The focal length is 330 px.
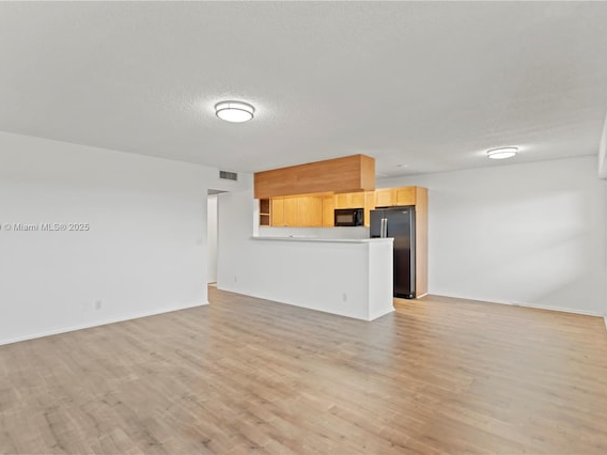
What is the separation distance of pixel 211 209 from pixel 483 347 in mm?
6768

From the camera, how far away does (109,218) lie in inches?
184

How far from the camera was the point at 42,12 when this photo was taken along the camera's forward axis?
1697mm

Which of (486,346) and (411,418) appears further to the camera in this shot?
(486,346)

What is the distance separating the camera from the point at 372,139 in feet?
13.6

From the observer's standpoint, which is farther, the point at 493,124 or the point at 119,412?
the point at 493,124

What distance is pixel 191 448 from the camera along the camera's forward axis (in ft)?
6.53

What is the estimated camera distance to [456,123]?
3.56m

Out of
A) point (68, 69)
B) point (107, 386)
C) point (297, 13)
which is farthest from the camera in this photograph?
point (107, 386)

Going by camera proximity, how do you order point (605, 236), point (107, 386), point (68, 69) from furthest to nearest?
1. point (605, 236)
2. point (107, 386)
3. point (68, 69)

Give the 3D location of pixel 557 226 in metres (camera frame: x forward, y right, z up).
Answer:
(5.47, 4.15, 0.01)

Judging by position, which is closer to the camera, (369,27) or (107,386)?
(369,27)

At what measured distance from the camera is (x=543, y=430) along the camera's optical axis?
223 centimetres

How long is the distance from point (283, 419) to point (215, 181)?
4.69m

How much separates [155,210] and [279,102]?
3.28 metres

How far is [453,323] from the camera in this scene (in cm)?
470

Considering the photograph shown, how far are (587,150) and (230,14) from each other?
5.45 m

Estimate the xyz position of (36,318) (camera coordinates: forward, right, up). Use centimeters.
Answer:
(399, -335, -115)

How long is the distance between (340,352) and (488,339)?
6.32 feet

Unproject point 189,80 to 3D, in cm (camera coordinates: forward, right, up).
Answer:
(250, -89, 114)

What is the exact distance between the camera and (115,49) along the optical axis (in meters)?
2.06

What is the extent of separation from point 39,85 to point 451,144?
15.0 ft

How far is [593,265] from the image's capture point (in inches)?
205
